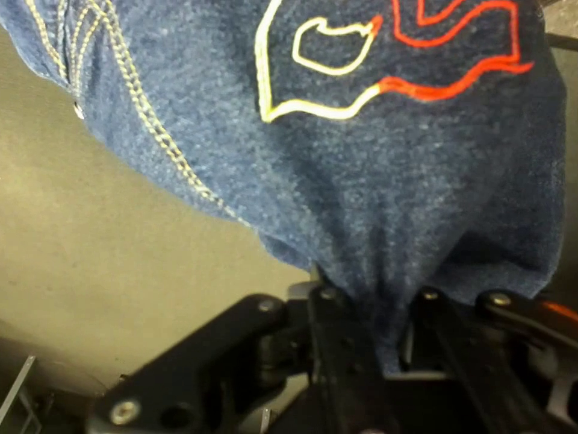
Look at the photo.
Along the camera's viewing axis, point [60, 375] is 11.1 feet out.
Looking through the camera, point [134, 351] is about 9.6 feet away.
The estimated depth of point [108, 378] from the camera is 10.8 feet.
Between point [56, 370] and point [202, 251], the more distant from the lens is point [56, 370].
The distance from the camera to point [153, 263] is 7.2 feet.
